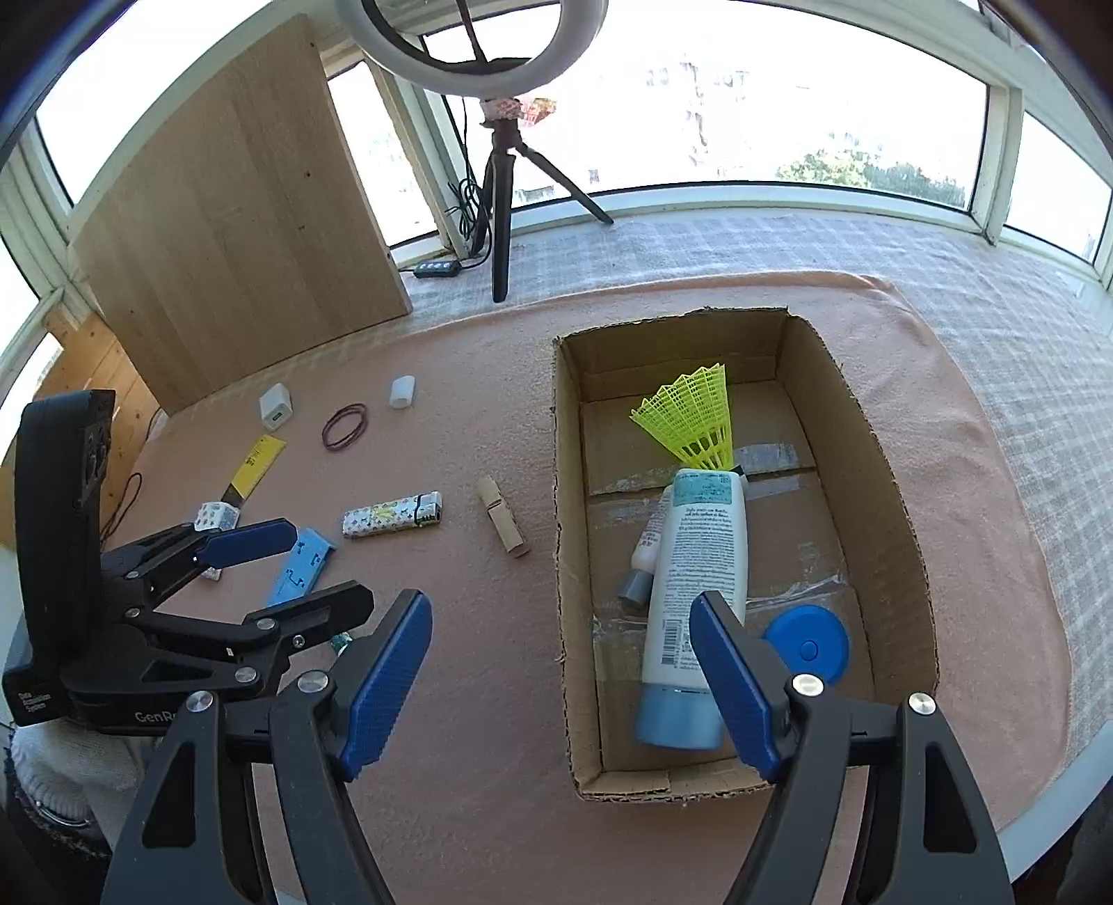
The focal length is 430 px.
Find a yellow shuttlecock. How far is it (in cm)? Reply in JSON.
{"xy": [693, 418], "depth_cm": 23.1}
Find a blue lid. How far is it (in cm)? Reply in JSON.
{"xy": [811, 644], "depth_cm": 17.9}
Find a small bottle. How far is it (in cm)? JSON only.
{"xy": [644, 557], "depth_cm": 22.5}
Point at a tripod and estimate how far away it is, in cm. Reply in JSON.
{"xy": [501, 202], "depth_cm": 36.2}
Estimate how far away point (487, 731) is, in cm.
21.2
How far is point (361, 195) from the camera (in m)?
0.336
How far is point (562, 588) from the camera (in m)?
0.185
